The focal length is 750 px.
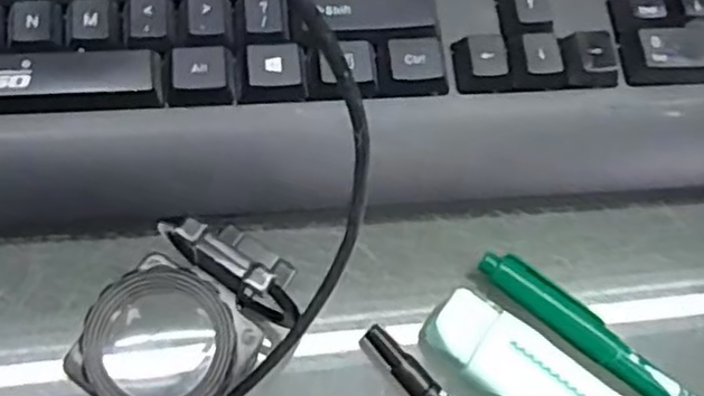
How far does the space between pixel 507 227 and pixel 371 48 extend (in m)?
0.08

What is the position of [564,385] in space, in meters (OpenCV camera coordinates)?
(0.062, 0.055, 0.241)

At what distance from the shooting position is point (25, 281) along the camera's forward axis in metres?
0.24

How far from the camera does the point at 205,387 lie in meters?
0.19

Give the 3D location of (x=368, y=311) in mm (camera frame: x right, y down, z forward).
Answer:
(4, 37, 255)

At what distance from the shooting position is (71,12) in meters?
0.23

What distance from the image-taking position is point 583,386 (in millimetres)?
241

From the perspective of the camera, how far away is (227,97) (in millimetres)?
246

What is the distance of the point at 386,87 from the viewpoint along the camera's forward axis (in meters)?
0.25

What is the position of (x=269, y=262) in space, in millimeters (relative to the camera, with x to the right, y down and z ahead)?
(-28, 21, 248)

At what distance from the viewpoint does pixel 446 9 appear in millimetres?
268

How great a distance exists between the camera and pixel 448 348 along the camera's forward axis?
9.49 inches

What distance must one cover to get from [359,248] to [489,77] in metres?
0.07

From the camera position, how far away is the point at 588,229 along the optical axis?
279 millimetres
